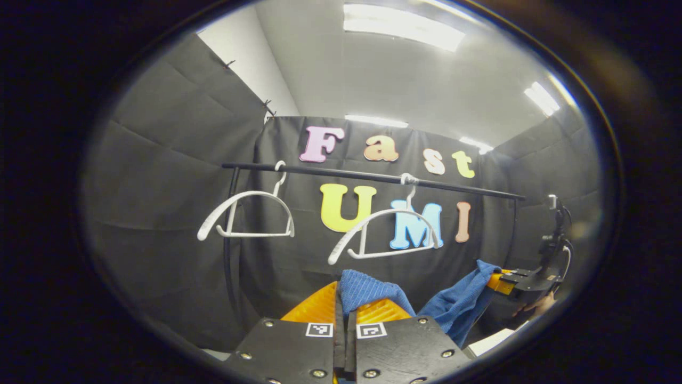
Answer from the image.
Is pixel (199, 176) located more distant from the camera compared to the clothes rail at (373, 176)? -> Yes.
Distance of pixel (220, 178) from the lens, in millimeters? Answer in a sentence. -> The distance between the lens and pixel (220, 178) is 781 mm.
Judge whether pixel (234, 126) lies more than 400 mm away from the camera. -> Yes.
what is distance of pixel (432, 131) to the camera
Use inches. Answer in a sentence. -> The depth of pixel (432, 131) is 97.2 in.
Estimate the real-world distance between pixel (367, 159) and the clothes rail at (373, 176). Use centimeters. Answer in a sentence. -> A straight line from pixel (367, 159) to the clothes rail at (373, 176) would be 73.7 cm long.
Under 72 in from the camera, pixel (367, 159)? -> Yes.
